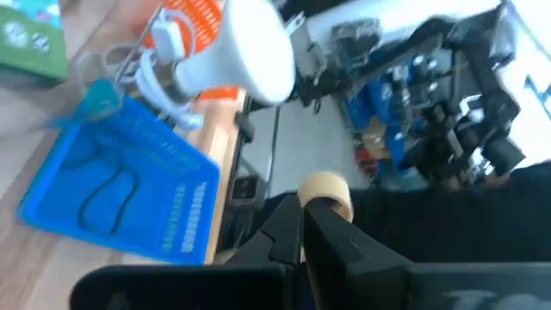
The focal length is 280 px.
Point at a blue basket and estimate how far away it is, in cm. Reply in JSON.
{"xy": [121, 193], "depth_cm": 26.6}
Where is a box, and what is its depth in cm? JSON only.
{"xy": [33, 58], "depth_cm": 19.3}
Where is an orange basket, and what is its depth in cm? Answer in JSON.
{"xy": [205, 21], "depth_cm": 39.5}
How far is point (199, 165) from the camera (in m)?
0.311
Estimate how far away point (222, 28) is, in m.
0.205
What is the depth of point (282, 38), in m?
0.236
